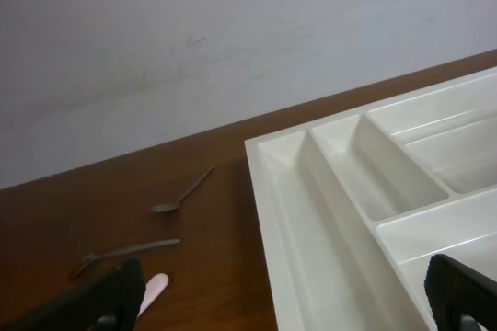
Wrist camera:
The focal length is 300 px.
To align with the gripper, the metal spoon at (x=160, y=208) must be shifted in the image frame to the right.
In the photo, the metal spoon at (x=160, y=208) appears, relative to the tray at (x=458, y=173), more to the left.
